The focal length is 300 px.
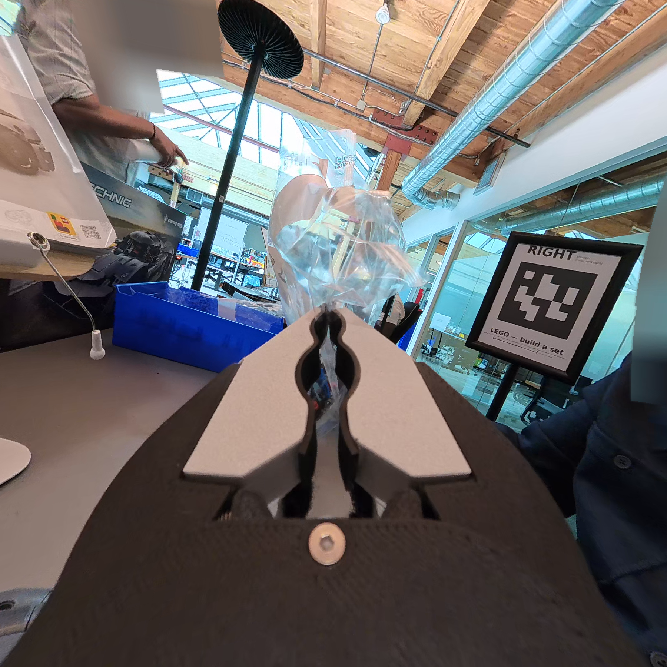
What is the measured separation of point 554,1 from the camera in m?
2.274

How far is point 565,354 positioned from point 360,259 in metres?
0.748

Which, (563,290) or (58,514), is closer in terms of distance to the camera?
(58,514)

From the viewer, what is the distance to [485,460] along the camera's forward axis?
6.6 centimetres

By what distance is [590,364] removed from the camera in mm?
2970

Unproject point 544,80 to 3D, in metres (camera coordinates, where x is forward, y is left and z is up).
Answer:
(2.880, -2.003, 2.397)

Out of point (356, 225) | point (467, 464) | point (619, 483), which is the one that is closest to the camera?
point (467, 464)

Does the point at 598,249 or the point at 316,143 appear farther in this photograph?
the point at 598,249

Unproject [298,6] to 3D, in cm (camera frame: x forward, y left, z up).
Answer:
(303.4, 34.8, 329.3)

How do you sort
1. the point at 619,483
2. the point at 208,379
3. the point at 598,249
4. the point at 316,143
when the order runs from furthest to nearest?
1. the point at 598,249
2. the point at 208,379
3. the point at 619,483
4. the point at 316,143

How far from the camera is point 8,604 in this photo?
12.6 centimetres

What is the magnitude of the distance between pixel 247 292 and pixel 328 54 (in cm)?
343.3

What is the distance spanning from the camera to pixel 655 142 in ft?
6.117

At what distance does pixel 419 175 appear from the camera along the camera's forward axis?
12.635 ft

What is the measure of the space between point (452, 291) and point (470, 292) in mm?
477

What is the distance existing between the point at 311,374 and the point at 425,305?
471.0cm

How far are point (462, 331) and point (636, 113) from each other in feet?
8.018

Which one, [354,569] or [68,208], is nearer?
[354,569]

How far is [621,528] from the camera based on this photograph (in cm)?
27.9

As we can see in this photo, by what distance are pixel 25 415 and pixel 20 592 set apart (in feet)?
0.720

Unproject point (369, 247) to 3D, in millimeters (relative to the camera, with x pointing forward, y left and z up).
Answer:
(136, -17, 39)

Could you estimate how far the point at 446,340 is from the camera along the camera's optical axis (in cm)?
462.9

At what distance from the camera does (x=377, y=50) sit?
3.240 metres
